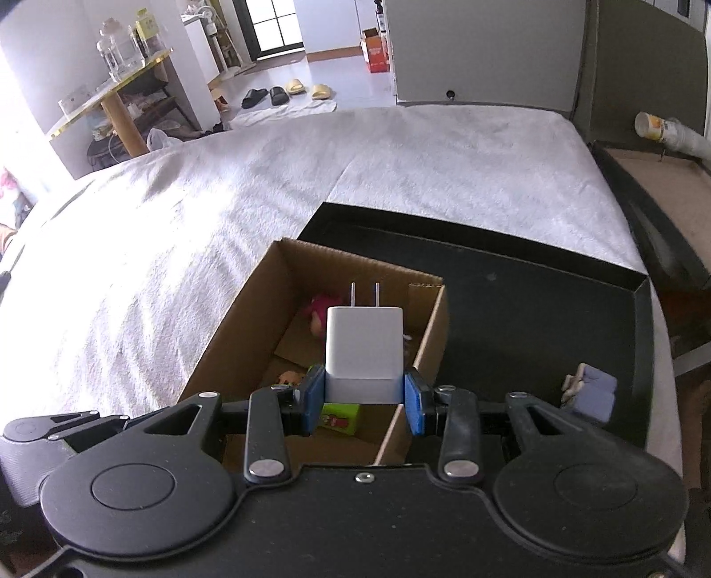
How much distance lies between the spot at pixel (471, 77) and the black tray at pixel (533, 311), point to point?
[A] 286 cm
[B] 136 cm
[B] 136 cm

How far back from the lens is the purple-grey block at pixel (594, 391)?
[A] 7 cm
[B] 15 cm
[C] 10 cm
[D] 21 cm
[D] 21 cm

Straight-line distance, the spot at pixel (415, 97) to the orange carton at pixel (375, 48)?
[A] 161 cm
[B] 104 cm
[C] 43 cm
[D] 67 cm
[D] 67 cm

Please estimate how far the yellow-legged table at pixel (111, 103) lies from the white plug charger at pixel (363, 351).
[A] 80 cm
[B] 117 cm
[B] 117 cm

Between the orange carton at pixel (375, 48) and the open cardboard box at pixel (249, 311), which is at greater depth?
[A] the open cardboard box
[B] the orange carton
[B] the orange carton

Compute the norm of the vector from the spot at pixel (392, 448) to the open cardboard box at pixel (249, 311).
[A] 67 cm
[B] 32 cm
[C] 141 cm
[D] 15 cm
[D] 15 cm

